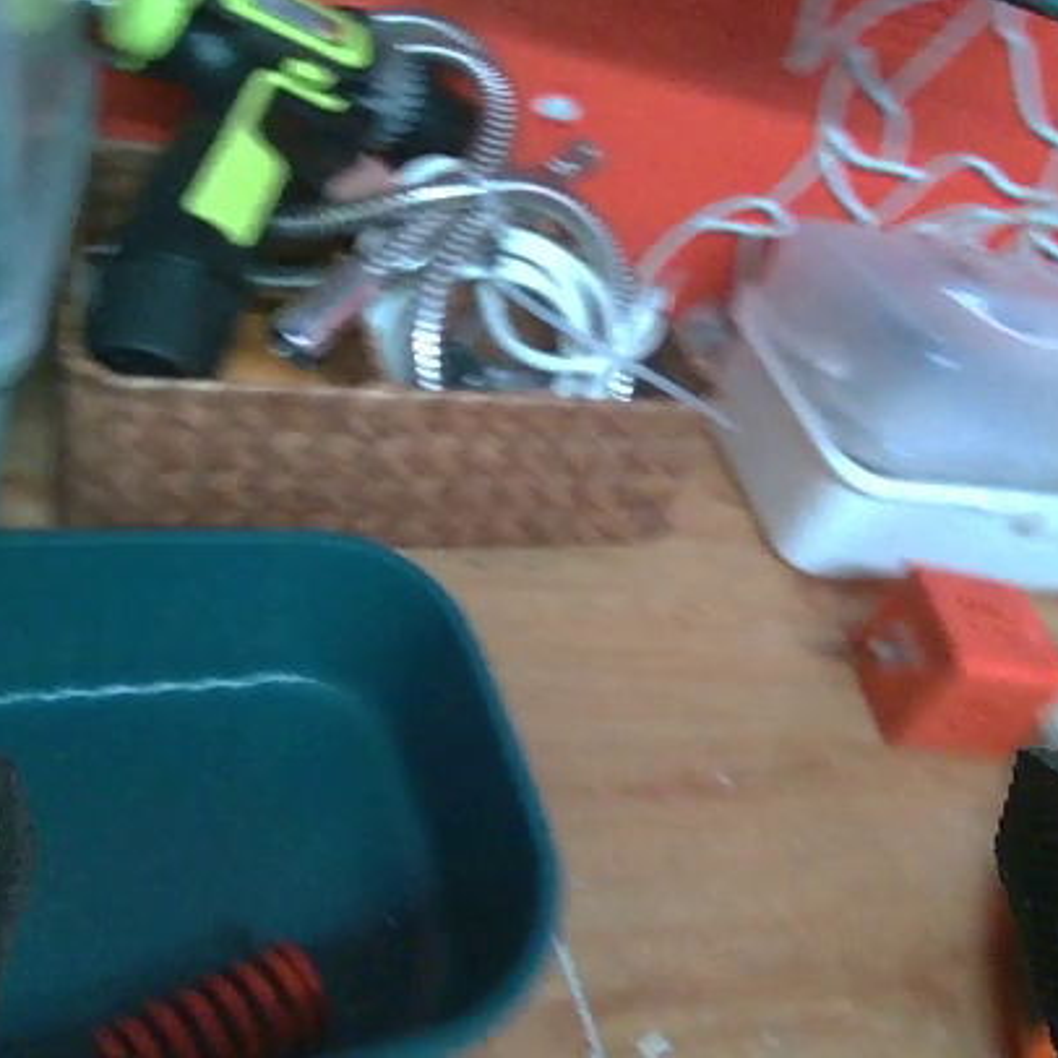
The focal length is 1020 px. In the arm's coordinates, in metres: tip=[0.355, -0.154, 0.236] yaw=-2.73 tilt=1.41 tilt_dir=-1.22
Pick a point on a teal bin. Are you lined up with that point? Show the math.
Teal bin: pixel (462, 694)
Where the gripper would land if it went straight down: below the image
Offset right in the image ≈ 0.037 m
Offset up in the image ≈ 0.155 m
Image right, in the arm's axes = (cos(yaw), sin(yaw)) = (cos(-2.73), sin(-2.73)) = (-0.916, -0.400)
Image up, in the arm's axes = (-sin(yaw), cos(yaw)) = (0.400, -0.916)
Move = offset right × image right + offset up × image up = 0.037 × (-0.916, -0.400) + 0.155 × (0.400, -0.916) = (0.028, -0.157) m
New position = tip + move = (0.355, -0.154) + (0.028, -0.157) = (0.383, -0.311) m
Distance to move = √(0.028² + (-0.157)²) = 0.159 m
Lined up (within 0.02 m)? 0.159 ≥ 0.02, so no
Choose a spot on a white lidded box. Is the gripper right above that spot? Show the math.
White lidded box: pixel (983, 433)
Where the gripper would land if it went straight down: below the image
Offset right in the image ≈ 0.265 m
Offset up in the image ≈ 0.328 m
Image right, in the arm's axes = (cos(yaw), sin(yaw)) = (cos(-2.73), sin(-2.73)) = (-0.916, -0.400)
Image up, in the arm's axes = (-sin(yaw), cos(yaw)) = (0.400, -0.916)
Move = offset right × image right + offset up × image up = 0.265 × (-0.916, -0.400) + 0.328 × (0.400, -0.916) = (-0.112, -0.406) m
New position = tip + move = (0.355, -0.154) + (-0.112, -0.406) = (0.243, -0.560) m
Distance to move = √((-0.112)² + (-0.406)²) = 0.421 m
Lined up (within 0.02 m)? 0.421 ≥ 0.02, so no
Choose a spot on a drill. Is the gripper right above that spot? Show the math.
Drill: pixel (194, 199)
Where the gripper would land if it went straight down: below the image
Offset right in the image ≈ -0.090 m
Offset up in the image ≈ 0.284 m
Image right, in the arm's axes = (cos(yaw), sin(yaw)) = (cos(-2.73), sin(-2.73)) = (-0.916, -0.400)
Image up, in the arm's axes = (-sin(yaw), cos(yaw)) = (0.400, -0.916)
Move = offset right × image right + offset up × image up = -0.090 × (-0.916, -0.400) + 0.284 × (0.400, -0.916) = (0.196, -0.224) m
New position = tip + move = (0.355, -0.154) + (0.196, -0.224) = (0.551, -0.378) m
Distance to move = √(0.196² + (-0.224)²) = 0.298 m
Lined up (within 0.02 m)? 0.298 ≥ 0.02, so no
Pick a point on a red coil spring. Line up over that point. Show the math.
Red coil spring: pixel (217, 1012)
Where the gripper would land if it went straight down: below the image
Offset right in the image ≈ -0.014 m
Offset up in the image ≈ 0.065 m
Image right, in the arm's axes = (cos(yaw), sin(yaw)) = (cos(-2.73), sin(-2.73)) = (-0.916, -0.400)
Image up, in the arm's axes = (-sin(yaw), cos(yaw)) = (0.400, -0.916)
Move = offset right × image right + offset up × image up = -0.014 × (-0.916, -0.400) + 0.065 × (0.400, -0.916) = (0.039, -0.054) m
New position = tip + move = (0.355, -0.154) + (0.039, -0.054) = (0.394, -0.208) m
Distance to move = √(0.039² + (-0.054)²) = 0.067 m
Lined up before the move (within 0.02 m)? 0.067 ≥ 0.02, so no
